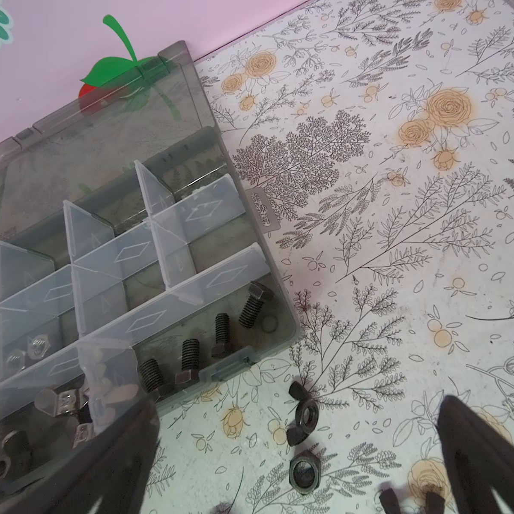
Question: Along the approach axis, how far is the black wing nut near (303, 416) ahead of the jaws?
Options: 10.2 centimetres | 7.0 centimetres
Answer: 7.0 centimetres

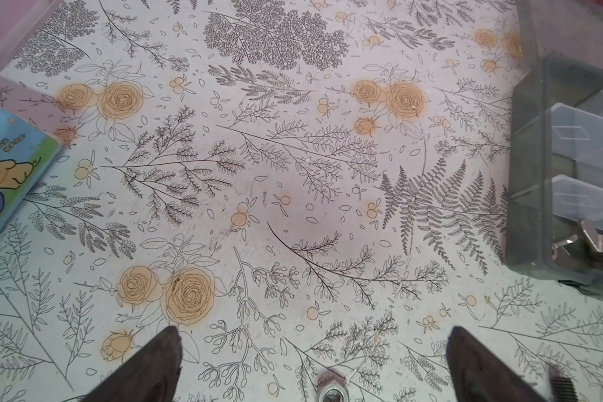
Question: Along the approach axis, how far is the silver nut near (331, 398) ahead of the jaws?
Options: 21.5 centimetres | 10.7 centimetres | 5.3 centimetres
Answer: 5.3 centimetres

